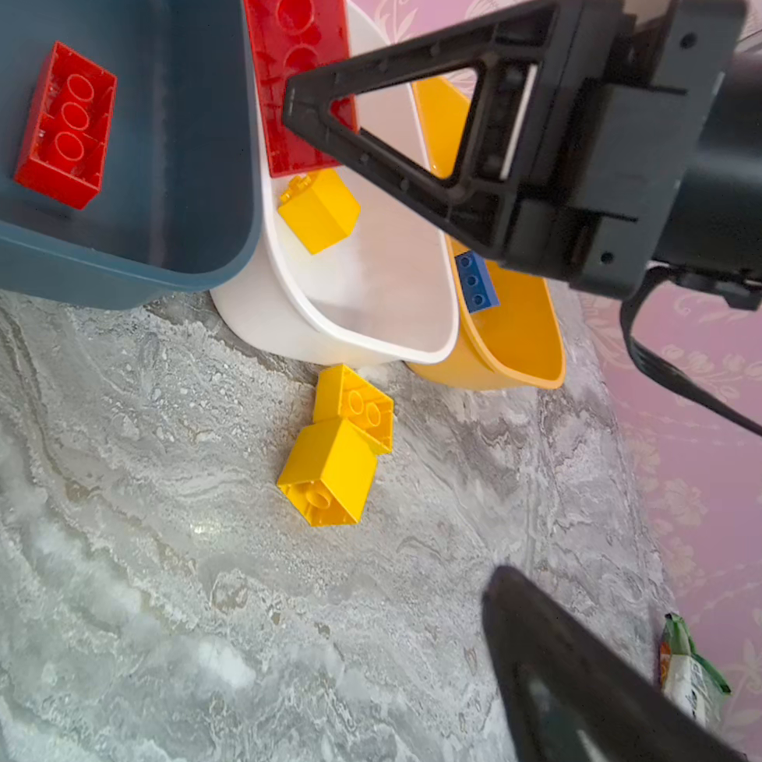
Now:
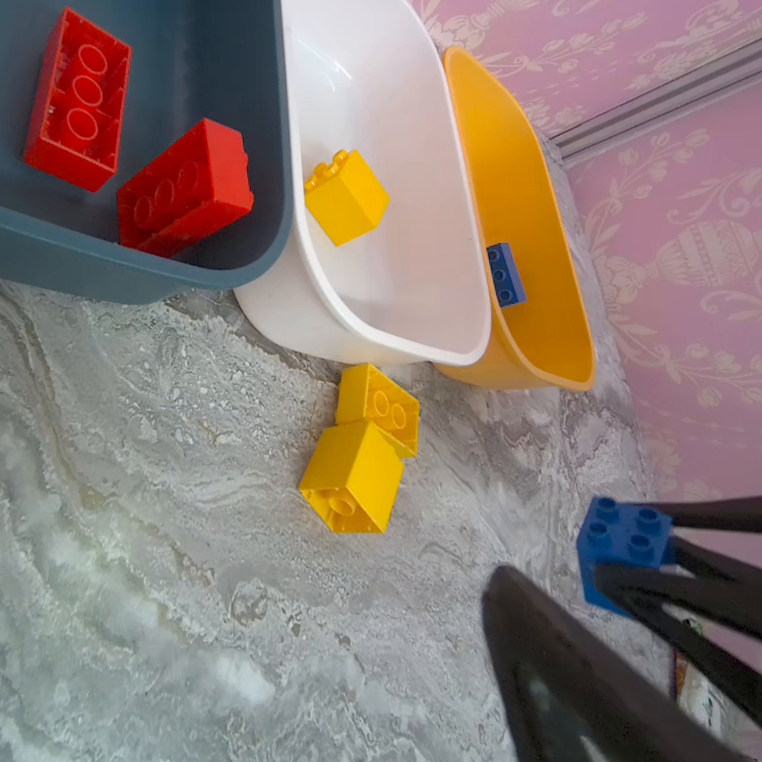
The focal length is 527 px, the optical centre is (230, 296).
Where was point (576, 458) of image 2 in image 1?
[554, 457]
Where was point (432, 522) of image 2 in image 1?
[410, 517]
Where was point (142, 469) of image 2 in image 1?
[125, 464]
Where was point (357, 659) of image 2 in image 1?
[336, 647]
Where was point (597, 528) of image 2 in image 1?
moved
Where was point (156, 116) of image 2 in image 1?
[136, 135]
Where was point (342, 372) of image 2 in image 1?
[318, 373]
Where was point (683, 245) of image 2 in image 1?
hidden
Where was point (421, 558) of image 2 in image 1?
[400, 552]
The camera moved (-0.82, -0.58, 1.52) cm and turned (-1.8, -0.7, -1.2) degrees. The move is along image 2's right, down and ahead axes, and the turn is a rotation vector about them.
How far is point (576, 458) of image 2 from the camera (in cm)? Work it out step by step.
In image 1: (554, 457)
Lens distortion: small, but non-square pixels can throw off triangulation
Estimated depth ≈ 49.2 cm
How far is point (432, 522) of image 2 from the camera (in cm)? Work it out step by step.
In image 1: (410, 517)
Lens distortion: small, but non-square pixels can throw off triangulation
Estimated depth ≈ 32.6 cm
